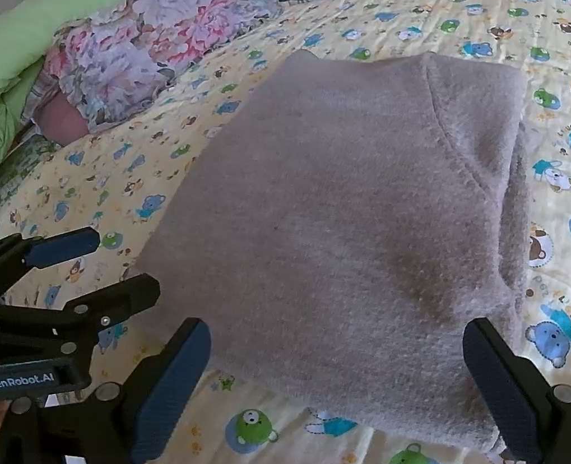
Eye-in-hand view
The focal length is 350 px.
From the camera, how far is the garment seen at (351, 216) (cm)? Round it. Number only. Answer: 16
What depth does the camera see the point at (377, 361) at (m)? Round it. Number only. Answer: 0.13
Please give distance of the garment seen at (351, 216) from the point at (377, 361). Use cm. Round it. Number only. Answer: 7
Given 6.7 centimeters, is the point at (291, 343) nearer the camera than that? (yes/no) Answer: No
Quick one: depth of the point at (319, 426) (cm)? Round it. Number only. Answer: 15
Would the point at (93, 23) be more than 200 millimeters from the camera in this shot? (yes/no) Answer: Yes
